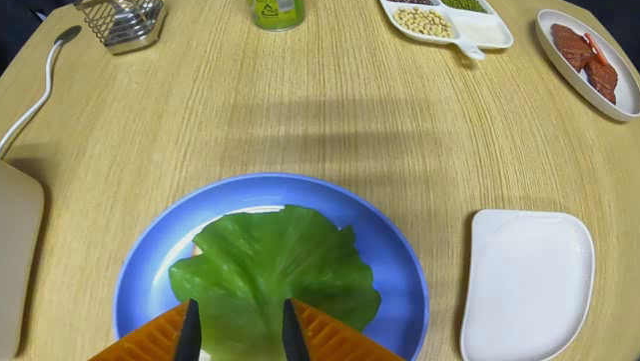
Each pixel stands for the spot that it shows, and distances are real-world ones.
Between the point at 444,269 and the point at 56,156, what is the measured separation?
406 mm

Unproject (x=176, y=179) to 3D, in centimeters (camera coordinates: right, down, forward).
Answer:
(-12.5, -0.1, 26.8)

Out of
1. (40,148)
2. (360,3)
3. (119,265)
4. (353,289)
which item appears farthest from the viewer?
(360,3)

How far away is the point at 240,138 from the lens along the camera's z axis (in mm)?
286

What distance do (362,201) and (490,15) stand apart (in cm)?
35.3

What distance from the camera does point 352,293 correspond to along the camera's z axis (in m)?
0.199

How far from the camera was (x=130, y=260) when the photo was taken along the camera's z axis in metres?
0.198

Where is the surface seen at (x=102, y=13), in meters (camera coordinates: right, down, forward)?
(-0.242, -0.232, 0.275)

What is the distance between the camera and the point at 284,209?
22.8 cm

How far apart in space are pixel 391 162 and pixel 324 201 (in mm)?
79

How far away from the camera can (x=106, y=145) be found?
0.931 feet

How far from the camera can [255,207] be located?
23.8 cm

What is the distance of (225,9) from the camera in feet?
1.239

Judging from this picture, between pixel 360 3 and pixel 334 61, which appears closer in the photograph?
pixel 334 61

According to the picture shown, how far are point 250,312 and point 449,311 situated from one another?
14.8cm

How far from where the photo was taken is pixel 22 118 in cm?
29.6

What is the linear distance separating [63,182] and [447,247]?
0.370 meters

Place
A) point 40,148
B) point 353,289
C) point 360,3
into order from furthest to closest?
point 360,3
point 40,148
point 353,289

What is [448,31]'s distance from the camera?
32.3 cm

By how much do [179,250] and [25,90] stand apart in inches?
16.56

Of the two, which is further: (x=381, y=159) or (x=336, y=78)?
(x=336, y=78)

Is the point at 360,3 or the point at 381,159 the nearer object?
the point at 381,159

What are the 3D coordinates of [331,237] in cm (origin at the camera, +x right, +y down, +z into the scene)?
(0.9, 4.3, 21.5)
